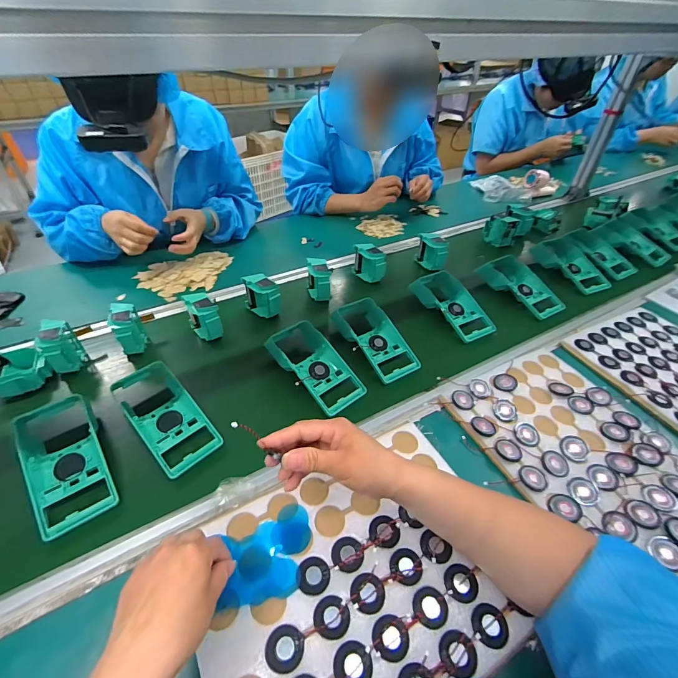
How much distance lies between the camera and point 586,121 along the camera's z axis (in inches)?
66.38

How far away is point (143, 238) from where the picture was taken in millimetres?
767

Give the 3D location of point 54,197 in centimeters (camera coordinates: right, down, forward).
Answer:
(-66.5, -33.0, 83.6)

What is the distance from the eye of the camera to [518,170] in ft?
5.553

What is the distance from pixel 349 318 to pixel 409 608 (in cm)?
48.0

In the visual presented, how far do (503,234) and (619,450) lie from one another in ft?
2.175

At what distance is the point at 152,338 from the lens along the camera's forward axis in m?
0.681

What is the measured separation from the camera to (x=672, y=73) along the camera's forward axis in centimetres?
178.8

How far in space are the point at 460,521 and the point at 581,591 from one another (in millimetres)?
100

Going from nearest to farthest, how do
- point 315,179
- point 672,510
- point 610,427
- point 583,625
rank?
point 583,625 → point 672,510 → point 610,427 → point 315,179

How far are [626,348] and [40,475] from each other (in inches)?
37.45

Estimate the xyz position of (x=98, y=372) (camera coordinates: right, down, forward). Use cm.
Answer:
(-42.4, 6.0, 63.0)

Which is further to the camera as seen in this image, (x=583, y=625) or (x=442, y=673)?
(x=442, y=673)

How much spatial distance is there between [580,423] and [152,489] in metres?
0.617

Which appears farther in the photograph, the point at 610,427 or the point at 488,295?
the point at 488,295

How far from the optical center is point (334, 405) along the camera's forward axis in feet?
1.819

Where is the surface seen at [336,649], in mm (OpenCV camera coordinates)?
(-2, 283, 327)

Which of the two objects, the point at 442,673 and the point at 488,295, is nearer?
the point at 442,673

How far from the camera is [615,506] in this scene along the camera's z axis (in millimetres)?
445

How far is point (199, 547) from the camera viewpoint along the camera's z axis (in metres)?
0.293

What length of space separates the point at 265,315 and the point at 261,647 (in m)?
0.534

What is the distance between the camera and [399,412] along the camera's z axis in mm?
562

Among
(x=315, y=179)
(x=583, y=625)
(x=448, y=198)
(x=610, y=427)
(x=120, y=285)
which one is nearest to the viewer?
(x=583, y=625)
